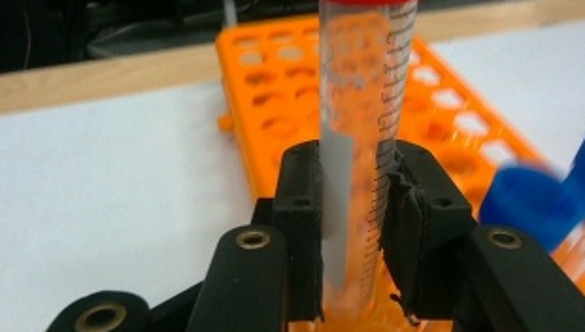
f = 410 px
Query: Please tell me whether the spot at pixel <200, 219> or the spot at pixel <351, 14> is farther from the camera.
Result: spot at pixel <200, 219>
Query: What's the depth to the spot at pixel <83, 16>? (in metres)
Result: 1.694
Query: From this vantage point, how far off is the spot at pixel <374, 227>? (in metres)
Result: 0.090
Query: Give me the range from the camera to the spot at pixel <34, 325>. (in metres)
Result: 0.179
